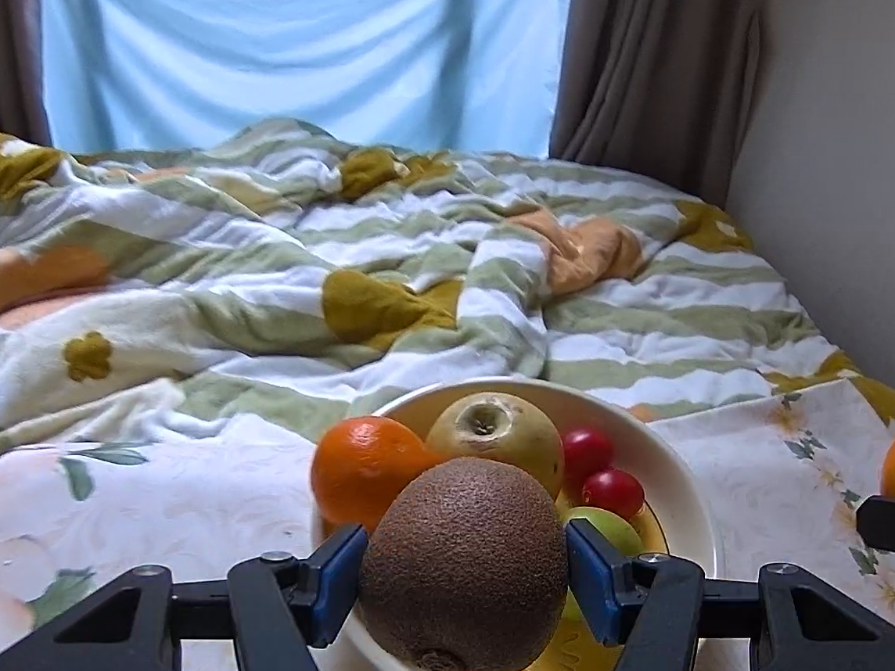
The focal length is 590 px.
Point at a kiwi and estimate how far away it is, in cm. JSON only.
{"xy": [464, 566], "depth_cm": 12.0}
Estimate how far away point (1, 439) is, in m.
0.503
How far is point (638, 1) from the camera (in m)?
1.006
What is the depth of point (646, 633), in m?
0.078
